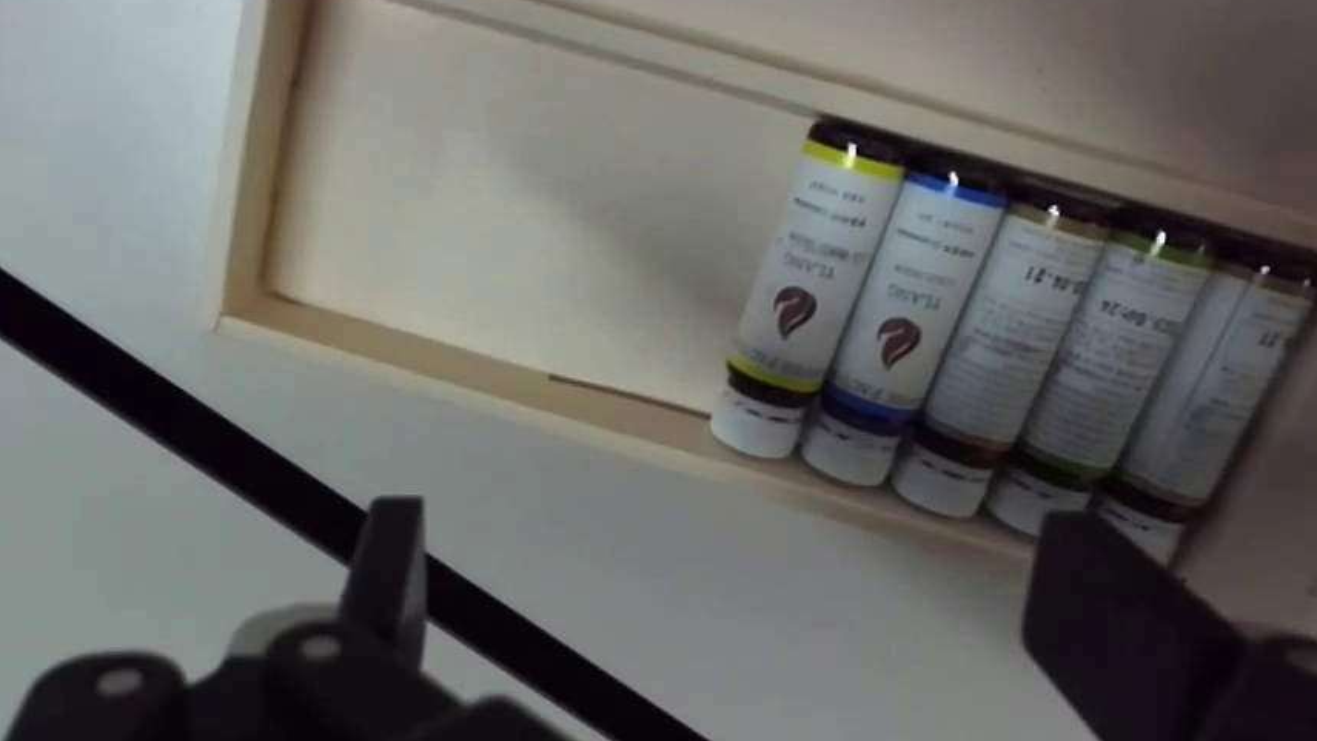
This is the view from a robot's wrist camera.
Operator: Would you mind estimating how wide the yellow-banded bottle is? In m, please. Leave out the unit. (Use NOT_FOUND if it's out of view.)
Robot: 0.023
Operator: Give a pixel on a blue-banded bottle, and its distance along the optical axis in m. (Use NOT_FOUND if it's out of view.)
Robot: column 904, row 295, 0.261 m
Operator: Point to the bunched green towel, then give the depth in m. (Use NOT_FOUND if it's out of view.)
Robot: NOT_FOUND
